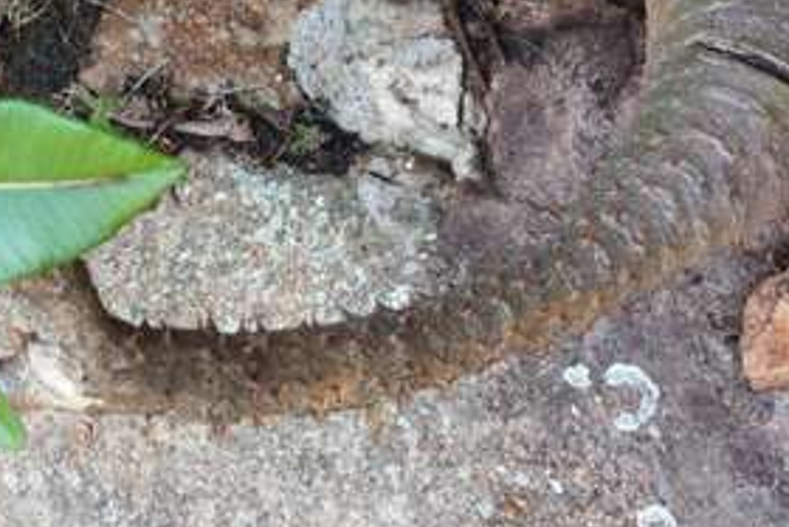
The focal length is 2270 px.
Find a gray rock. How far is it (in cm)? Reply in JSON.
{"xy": [274, 249], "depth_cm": 103.0}
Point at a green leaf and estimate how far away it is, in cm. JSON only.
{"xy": [1, 184], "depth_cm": 66.3}
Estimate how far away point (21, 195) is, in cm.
66.1
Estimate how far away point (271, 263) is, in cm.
103.2
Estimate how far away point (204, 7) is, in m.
1.028
